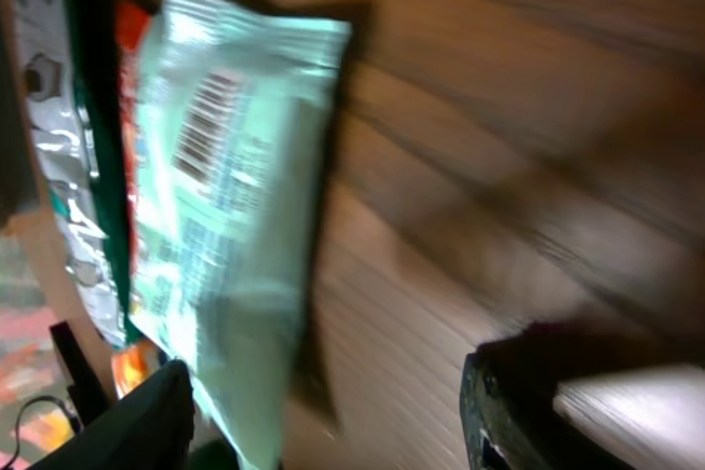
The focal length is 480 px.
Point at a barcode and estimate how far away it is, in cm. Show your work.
Location: (210, 114)
Edge pixels: (190, 177), (221, 72)
Size in the image = √((221 - 190)² + (177 - 72)²) = 109 px
Actual size ≈ 2.4 cm
Distance = focal length · actual size / size in the image = 480 · 2.4 / 109 = 10.6 cm
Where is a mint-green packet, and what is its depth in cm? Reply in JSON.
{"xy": [240, 65], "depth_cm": 10.3}
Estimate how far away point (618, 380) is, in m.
0.073
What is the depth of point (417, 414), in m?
0.112
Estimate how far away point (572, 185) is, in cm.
7.0
